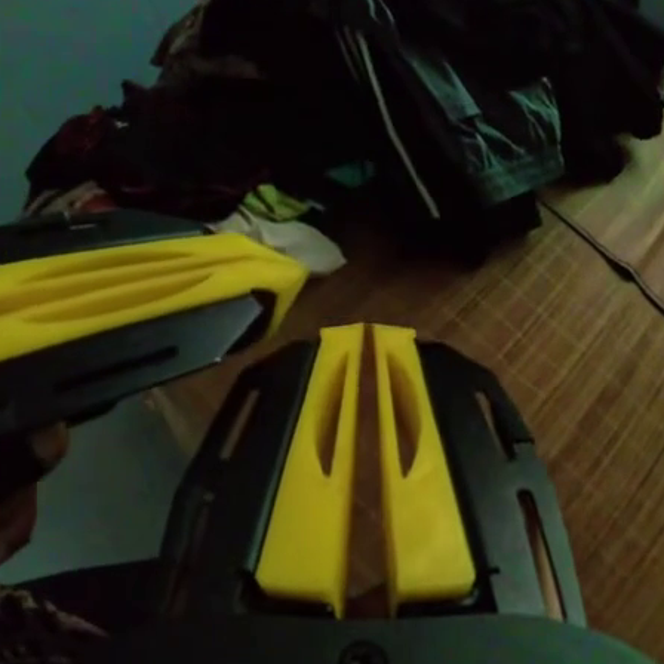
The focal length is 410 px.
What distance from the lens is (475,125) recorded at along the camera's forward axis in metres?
0.759

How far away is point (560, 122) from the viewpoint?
0.807 metres

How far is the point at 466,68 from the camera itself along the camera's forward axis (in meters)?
0.751

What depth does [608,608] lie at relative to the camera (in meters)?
0.592

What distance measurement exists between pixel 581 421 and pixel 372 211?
66.3cm

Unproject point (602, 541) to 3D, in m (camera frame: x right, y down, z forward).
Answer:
(0.532, 0.418, 0.645)

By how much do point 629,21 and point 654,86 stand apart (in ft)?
0.683

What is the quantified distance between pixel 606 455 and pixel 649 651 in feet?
1.508

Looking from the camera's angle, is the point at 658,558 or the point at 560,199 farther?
the point at 560,199

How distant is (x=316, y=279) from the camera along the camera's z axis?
925 mm

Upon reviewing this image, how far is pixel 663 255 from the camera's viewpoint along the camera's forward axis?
83.9 cm

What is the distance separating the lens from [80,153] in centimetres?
79.6

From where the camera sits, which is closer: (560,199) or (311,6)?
(311,6)

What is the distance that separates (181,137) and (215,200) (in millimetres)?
172

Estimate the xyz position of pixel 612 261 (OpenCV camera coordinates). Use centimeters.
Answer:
(67.7, -17.8, 85.2)

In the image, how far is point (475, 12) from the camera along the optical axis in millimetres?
717

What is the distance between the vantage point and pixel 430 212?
0.822 m

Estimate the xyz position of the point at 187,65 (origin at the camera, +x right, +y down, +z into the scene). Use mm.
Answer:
(-368, -651, 876)

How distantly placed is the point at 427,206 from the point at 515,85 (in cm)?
35.6

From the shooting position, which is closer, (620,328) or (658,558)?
(658,558)

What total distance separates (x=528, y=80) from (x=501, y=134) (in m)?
0.160
